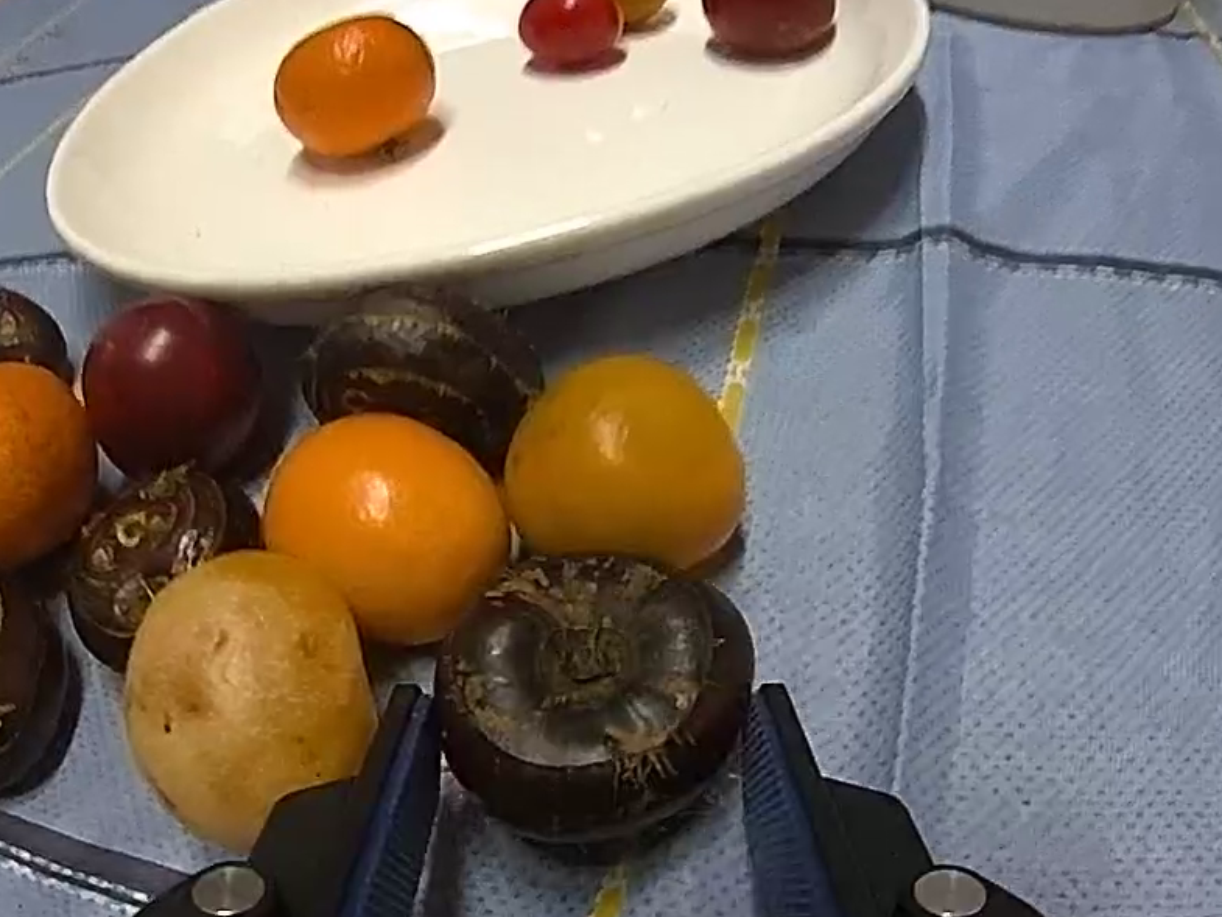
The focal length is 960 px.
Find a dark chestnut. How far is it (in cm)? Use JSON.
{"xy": [590, 690], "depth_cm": 11.5}
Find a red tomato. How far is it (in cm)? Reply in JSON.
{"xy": [573, 22], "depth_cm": 26.6}
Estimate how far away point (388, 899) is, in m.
0.086
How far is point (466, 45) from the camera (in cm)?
30.8
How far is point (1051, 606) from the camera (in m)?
0.144
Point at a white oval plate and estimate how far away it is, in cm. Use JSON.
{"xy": [548, 184], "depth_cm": 23.7}
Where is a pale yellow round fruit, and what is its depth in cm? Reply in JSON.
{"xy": [245, 704], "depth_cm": 11.3}
